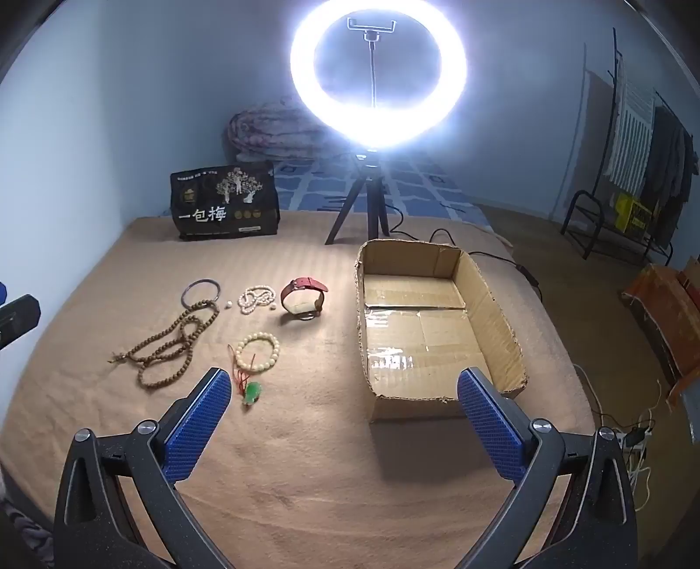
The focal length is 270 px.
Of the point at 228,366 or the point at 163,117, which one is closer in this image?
the point at 228,366

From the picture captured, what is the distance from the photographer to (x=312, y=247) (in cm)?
50.7

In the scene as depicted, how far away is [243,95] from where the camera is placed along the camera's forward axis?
3.473ft

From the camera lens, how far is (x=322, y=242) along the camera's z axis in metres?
0.521

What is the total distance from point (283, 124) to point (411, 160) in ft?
2.068

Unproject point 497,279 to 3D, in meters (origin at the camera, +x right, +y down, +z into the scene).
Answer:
(0.290, -0.022, 0.451)

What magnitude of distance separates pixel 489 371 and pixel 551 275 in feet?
3.826

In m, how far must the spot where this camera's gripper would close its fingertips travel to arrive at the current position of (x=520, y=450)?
0.090

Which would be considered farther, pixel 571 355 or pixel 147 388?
pixel 571 355

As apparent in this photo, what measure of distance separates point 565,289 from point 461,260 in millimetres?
1057

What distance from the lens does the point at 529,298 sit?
0.418 m

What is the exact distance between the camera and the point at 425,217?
24.50 inches

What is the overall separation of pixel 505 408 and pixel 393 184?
88.3 centimetres

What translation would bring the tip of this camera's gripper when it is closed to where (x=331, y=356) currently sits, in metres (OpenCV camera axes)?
(-0.017, 0.043, 0.189)

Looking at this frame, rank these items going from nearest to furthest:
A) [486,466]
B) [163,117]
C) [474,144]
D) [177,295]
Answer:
[486,466] → [177,295] → [163,117] → [474,144]

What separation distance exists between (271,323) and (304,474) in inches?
8.05

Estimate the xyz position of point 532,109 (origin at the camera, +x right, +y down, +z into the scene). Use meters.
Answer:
(1.235, -1.190, 1.133)

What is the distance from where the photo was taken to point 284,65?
3.575 feet

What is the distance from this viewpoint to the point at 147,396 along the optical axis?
0.820 ft

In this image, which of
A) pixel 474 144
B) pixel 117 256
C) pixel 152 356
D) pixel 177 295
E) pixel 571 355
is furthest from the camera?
pixel 474 144

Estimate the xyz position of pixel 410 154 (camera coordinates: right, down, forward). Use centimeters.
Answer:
(35.5, -73.6, 129.3)

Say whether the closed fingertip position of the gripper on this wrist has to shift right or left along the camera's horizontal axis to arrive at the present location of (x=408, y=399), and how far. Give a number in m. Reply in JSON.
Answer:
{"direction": "right", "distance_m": 0.052}

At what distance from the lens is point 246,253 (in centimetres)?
48.8

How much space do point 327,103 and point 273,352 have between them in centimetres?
36.6

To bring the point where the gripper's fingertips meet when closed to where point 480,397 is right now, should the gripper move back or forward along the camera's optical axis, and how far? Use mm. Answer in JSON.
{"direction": "back", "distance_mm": 49}

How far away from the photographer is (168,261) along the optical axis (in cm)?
46.3

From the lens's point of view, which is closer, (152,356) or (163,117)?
(152,356)
